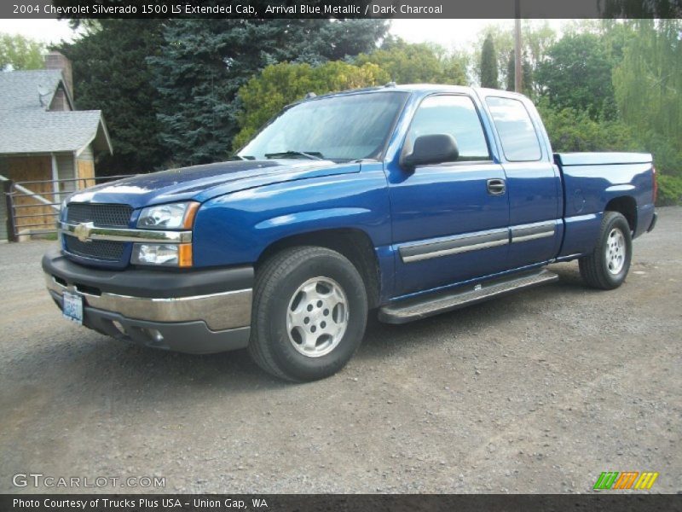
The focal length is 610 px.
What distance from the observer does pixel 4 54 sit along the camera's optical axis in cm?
5897

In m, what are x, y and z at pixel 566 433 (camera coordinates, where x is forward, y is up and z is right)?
(3.17, -0.92, 1.17)

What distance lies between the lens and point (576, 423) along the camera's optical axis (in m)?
3.27

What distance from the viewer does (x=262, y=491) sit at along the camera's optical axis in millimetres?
2656

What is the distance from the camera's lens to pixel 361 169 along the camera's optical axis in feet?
13.3

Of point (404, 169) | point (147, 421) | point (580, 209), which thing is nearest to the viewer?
point (147, 421)

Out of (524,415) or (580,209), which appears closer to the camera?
(524,415)

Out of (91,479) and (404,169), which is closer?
(91,479)

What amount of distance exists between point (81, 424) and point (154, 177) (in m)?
1.67

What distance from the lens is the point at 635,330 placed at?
491cm

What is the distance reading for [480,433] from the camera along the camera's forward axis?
3164mm

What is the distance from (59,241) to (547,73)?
48.8 meters

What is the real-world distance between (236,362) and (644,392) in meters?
2.62

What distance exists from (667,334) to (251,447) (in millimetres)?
3505

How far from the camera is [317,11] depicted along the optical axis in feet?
71.3

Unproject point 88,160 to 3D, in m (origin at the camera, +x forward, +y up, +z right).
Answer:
(23.72, 3.73, -9.83)

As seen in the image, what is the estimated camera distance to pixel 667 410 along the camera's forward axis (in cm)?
341

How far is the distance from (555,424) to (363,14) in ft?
68.8

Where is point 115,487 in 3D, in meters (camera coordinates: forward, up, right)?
(2.71, -1.03, -1.00)

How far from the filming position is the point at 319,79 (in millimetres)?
16375

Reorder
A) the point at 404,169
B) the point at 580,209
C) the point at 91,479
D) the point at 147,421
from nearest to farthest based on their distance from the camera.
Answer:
the point at 91,479
the point at 147,421
the point at 404,169
the point at 580,209

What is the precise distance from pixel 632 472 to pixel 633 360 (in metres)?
1.61

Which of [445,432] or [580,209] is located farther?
[580,209]
